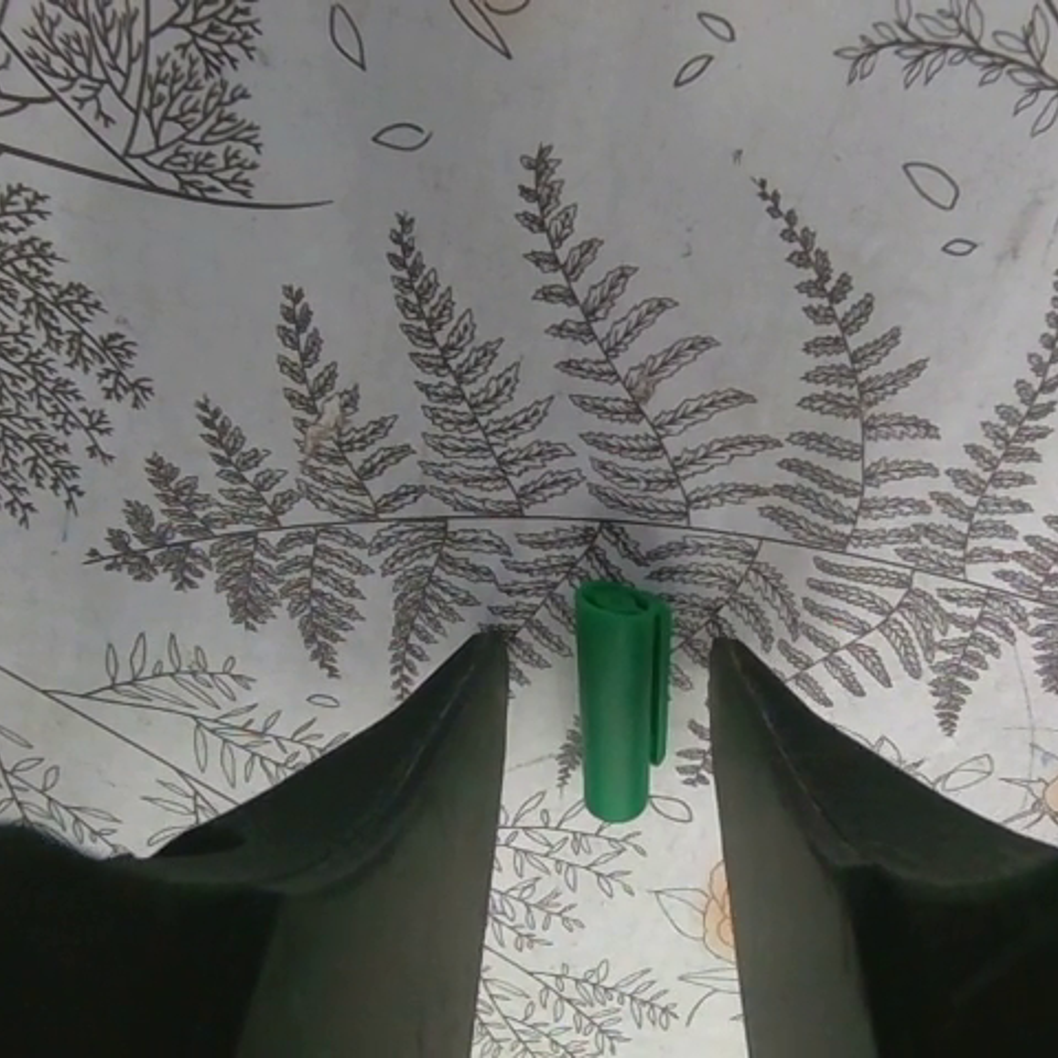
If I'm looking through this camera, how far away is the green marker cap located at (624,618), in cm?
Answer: 13.8 centimeters
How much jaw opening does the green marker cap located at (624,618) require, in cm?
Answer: 1.4 centimeters
